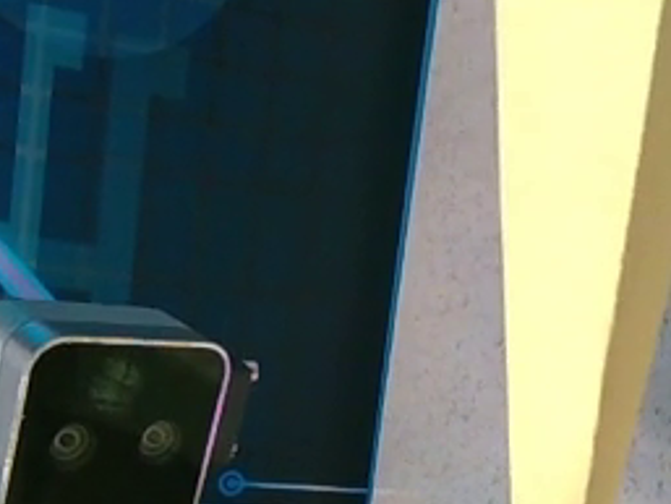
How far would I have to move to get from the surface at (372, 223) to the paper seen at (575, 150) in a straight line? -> 65.5 centimeters.
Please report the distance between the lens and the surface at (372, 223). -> 72.5 centimeters.
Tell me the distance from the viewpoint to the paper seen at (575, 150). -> 7.0 centimeters.
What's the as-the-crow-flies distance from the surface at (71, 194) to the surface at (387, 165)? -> 20.6 centimeters.
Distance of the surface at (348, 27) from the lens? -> 72.4 centimeters.
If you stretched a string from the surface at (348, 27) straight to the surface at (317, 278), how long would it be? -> 17.0 centimeters.
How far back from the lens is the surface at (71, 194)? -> 70.0 centimeters.
